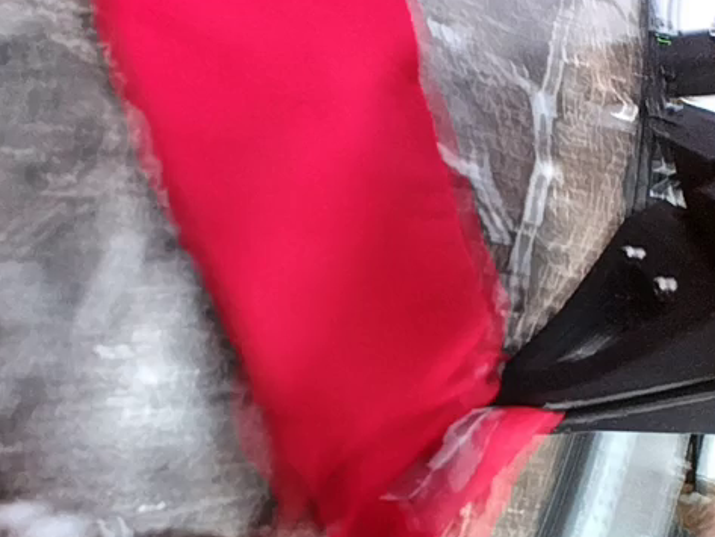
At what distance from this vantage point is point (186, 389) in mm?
86

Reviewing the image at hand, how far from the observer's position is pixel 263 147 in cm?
9.3

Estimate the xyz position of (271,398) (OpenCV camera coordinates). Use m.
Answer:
(-0.017, 0.025, 0.097)

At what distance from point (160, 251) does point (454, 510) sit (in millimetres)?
88

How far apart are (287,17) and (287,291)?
56 mm

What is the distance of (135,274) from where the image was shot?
79 mm

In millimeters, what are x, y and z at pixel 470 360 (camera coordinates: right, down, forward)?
(30, 24, 136)

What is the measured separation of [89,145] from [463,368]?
10.3 cm

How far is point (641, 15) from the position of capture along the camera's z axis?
415 millimetres

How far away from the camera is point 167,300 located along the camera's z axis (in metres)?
0.083

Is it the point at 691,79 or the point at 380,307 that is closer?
the point at 380,307

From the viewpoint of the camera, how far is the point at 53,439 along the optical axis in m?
0.067

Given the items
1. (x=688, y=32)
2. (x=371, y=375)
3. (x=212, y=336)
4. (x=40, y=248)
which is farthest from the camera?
(x=688, y=32)

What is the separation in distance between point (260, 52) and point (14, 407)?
0.075m

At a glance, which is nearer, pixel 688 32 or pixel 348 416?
pixel 348 416

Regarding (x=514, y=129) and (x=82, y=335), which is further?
(x=514, y=129)

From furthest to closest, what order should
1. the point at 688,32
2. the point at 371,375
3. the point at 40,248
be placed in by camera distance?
the point at 688,32 > the point at 371,375 > the point at 40,248

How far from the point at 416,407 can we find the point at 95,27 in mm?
106

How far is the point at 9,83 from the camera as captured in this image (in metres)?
0.062

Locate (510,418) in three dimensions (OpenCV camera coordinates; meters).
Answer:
(0.042, 0.040, 0.133)

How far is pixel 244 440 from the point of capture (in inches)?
3.72

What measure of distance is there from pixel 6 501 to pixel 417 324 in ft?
0.309

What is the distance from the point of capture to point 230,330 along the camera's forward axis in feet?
0.304
